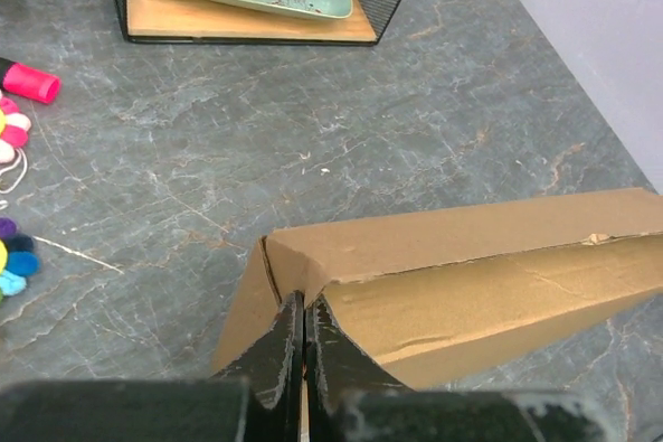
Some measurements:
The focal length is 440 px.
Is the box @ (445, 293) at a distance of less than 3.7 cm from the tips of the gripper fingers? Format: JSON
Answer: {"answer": false}
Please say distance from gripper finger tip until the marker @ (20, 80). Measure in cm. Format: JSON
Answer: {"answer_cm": 34.4}
